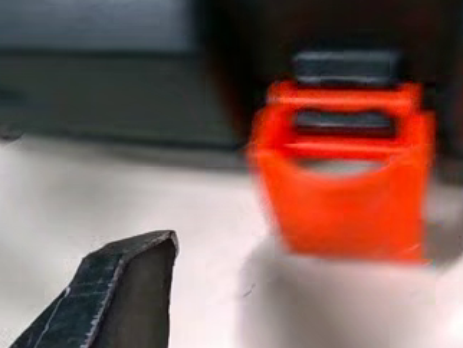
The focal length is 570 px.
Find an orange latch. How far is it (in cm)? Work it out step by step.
Position in the image: (360, 214)
Endpoints: (256, 170), (427, 172)
Size in the image = sqrt((427 - 256)^2 + (172 - 170)^2) = 171 px
True size: about 2.5 cm
Depth = focal length * true size / size in the image = 570 * 2.5 / 171 = 8.3 cm
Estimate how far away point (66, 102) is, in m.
0.09
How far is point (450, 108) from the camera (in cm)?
8.1
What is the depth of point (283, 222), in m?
0.10
